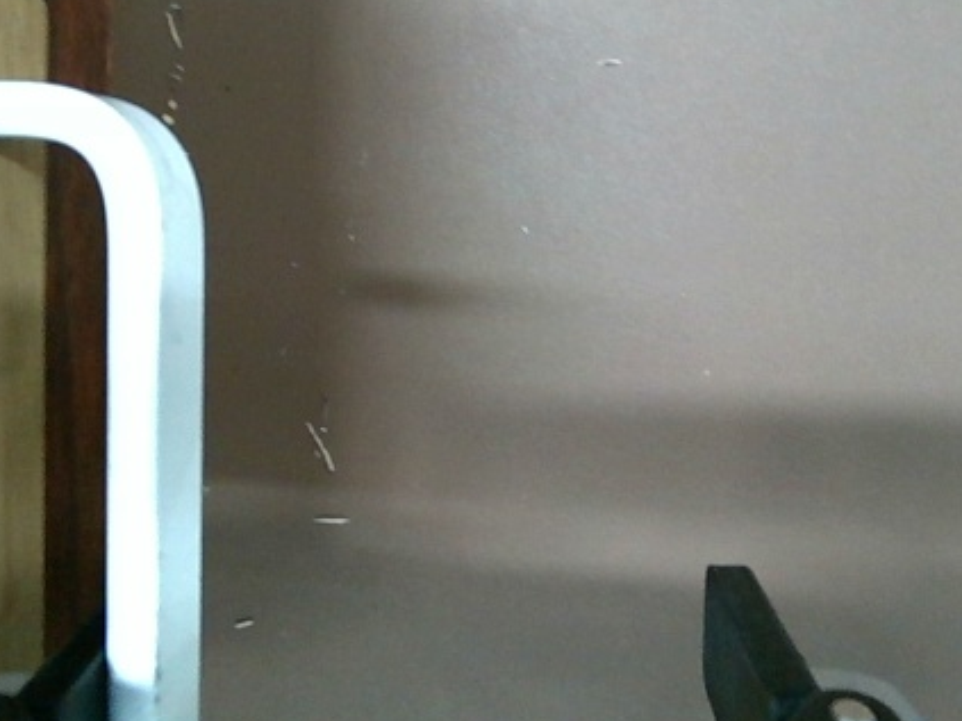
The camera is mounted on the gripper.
Question: What left-right shift would put the TCP in line with the handle?
Answer: left: 1.4 inches

Question: In the wrist cam view, is the handle up or down from where the gripper points, and by how much?
Answer: up: 3.1 inches

